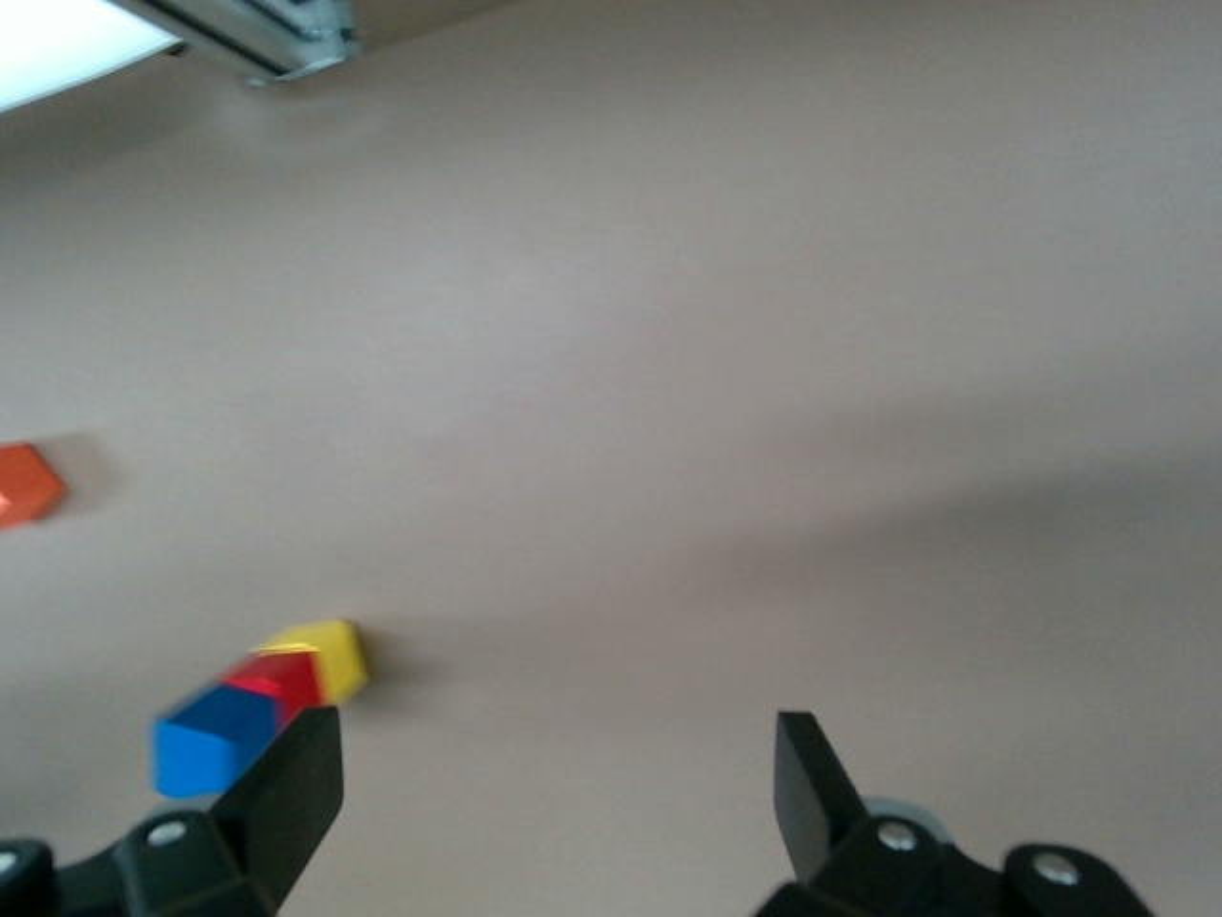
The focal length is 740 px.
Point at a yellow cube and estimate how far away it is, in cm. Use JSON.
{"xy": [333, 640], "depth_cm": 53.9}
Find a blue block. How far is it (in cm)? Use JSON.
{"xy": [205, 740], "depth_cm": 43.4}
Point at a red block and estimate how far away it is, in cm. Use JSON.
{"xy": [281, 677], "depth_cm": 48.3}
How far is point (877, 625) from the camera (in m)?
0.493
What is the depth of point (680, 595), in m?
0.513
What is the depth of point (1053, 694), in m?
0.483
